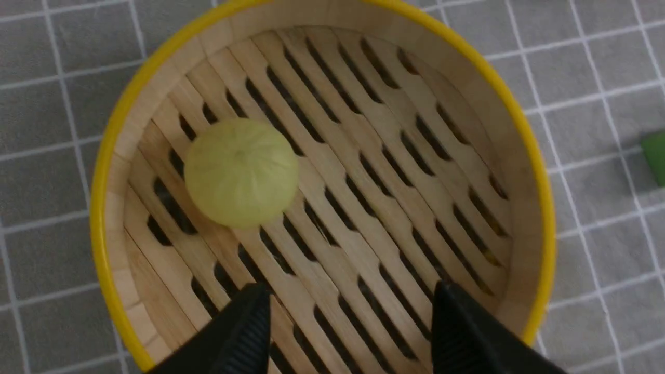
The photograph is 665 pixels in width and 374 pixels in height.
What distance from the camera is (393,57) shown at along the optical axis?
9.83 inches

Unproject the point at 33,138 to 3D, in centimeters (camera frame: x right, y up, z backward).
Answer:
(-16.6, 3.0, -25.9)

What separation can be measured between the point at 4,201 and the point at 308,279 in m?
0.169

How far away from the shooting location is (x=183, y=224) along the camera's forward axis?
0.782 feet

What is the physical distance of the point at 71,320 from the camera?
0.250 m

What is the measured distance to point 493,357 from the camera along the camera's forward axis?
8.1 cm

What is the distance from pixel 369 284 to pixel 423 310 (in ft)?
0.103

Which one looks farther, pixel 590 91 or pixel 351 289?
pixel 590 91

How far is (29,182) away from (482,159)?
0.245 m

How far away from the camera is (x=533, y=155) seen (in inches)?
9.09

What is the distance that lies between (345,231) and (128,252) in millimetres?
105

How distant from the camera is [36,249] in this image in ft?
0.825

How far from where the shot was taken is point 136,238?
22.5cm

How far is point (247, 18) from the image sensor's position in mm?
237

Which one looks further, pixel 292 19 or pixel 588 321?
pixel 588 321

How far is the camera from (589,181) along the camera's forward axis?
308mm

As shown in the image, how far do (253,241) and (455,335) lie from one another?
0.151 metres

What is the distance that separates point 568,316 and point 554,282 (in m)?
0.022

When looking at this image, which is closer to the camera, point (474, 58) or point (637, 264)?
point (474, 58)

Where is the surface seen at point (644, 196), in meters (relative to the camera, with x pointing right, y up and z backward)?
(0.205, -0.002, -0.313)

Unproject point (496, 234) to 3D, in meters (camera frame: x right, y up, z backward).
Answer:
(0.086, -0.022, -0.252)
